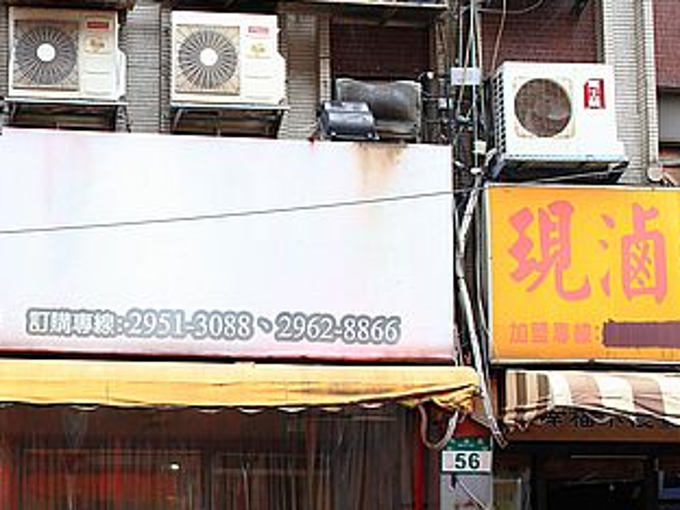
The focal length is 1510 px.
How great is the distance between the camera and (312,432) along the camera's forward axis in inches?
540

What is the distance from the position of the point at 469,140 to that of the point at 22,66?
4.26 m

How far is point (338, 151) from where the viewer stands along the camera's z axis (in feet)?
45.8

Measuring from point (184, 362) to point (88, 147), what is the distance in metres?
2.14

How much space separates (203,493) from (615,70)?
583 centimetres

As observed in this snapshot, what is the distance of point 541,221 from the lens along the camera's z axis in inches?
561

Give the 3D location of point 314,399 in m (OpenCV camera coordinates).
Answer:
(-0.20, 1.18, 12.31)

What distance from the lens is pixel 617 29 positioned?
15398 mm

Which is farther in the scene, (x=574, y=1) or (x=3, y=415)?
(x=574, y=1)

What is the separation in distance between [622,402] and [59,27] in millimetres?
6054

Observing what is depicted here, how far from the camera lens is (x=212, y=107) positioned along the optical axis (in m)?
14.0

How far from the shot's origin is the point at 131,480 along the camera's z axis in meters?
13.2

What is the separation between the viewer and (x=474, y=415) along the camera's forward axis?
1276cm

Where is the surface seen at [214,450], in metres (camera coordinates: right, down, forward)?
(-1.12, 1.74, 13.43)

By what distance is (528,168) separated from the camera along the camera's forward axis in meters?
14.5

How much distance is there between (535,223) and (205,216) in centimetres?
305

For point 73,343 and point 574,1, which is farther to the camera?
point 574,1

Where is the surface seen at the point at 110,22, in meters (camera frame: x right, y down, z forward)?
(-2.13, -2.14, 14.02)

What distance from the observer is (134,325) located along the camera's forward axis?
1311 centimetres

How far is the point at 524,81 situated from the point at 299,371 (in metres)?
3.74
